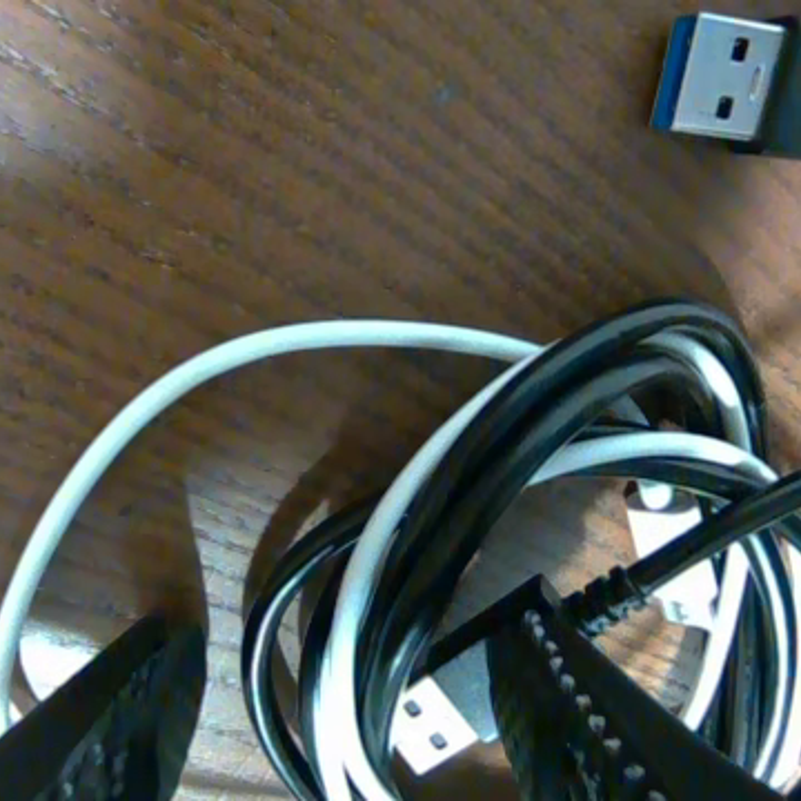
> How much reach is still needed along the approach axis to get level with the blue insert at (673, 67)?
0.019 meters
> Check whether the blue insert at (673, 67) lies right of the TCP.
yes
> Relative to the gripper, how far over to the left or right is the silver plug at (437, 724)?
right by 0.014 meters
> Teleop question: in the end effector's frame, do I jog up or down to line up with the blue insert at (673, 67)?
up
